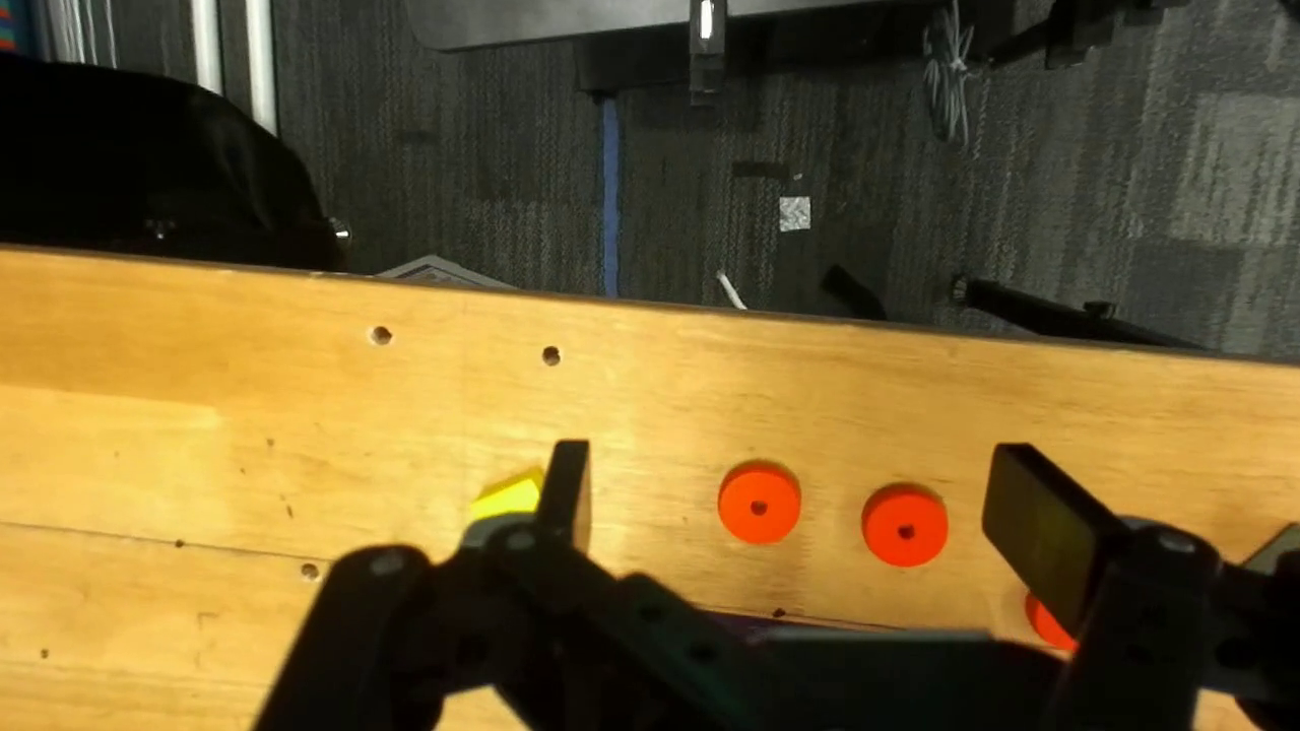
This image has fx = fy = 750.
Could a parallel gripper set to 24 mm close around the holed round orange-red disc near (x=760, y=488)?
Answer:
No.
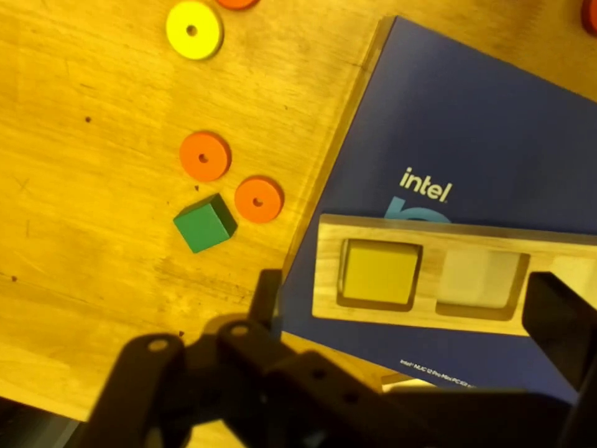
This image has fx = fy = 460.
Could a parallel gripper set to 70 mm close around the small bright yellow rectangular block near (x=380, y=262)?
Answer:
Yes.
